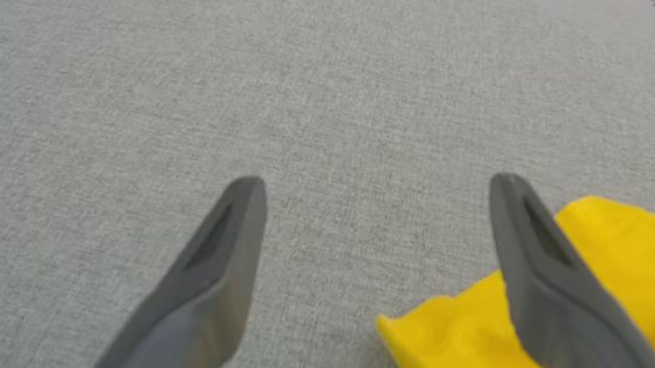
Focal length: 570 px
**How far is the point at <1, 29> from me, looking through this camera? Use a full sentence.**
By my estimate, the point at <1, 29> is 26.4 cm from the camera.

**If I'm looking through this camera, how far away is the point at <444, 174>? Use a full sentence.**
The range from the camera to the point at <444, 174> is 21.6 cm.

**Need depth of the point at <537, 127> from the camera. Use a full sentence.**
The point at <537, 127> lies at roughly 24.2 cm from the camera.

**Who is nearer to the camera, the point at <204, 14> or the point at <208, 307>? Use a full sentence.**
Comparing how far the point at <204, 14> and the point at <208, 307> are from the camera, the nearer is the point at <208, 307>.

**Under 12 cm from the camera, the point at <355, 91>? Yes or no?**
No.

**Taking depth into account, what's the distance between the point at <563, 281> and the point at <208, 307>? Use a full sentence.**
The point at <563, 281> and the point at <208, 307> sit about 5.0 cm from each other.

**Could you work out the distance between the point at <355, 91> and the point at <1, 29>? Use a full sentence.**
Measured in 3D, the distance from the point at <355, 91> to the point at <1, 29> is 16.9 cm.

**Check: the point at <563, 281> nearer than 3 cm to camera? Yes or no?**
No.

